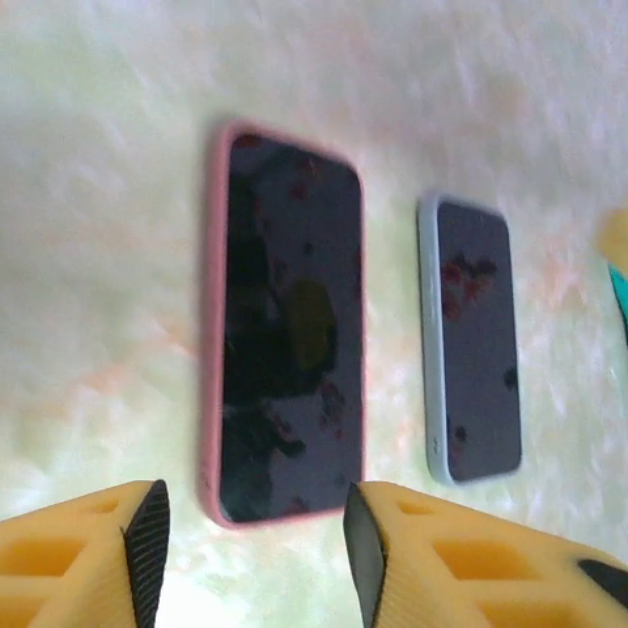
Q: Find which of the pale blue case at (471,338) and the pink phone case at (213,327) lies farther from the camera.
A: The pale blue case.
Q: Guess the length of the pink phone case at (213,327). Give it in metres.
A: 0.149 metres.
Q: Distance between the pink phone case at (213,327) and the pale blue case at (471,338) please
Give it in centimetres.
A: 15.3 centimetres.
